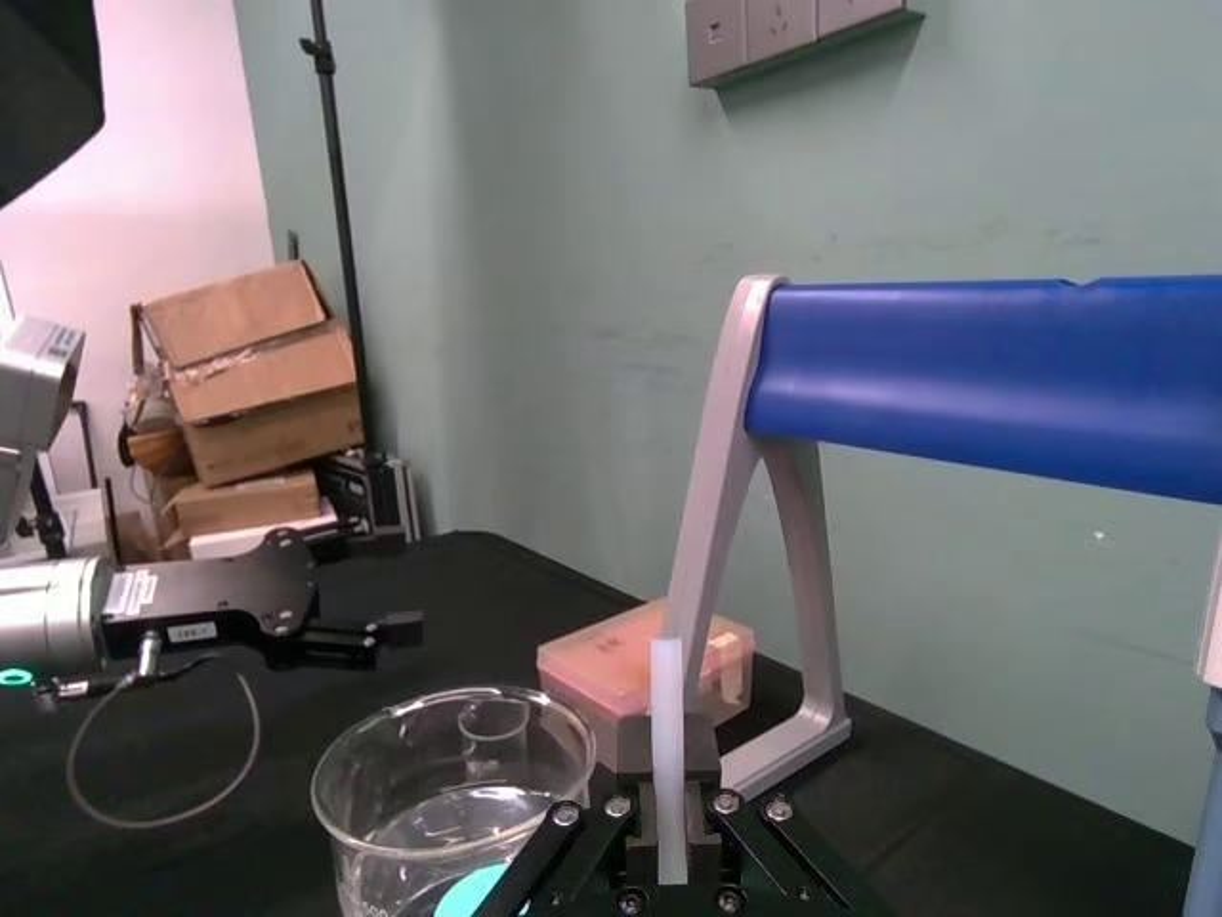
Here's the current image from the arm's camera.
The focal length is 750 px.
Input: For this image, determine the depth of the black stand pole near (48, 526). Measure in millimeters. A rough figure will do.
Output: 969
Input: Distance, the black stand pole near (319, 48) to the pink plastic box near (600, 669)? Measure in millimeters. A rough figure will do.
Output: 948
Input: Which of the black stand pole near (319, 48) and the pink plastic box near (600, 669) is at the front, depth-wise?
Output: pink plastic box
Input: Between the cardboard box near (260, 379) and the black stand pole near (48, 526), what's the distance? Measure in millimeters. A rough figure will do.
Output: 735
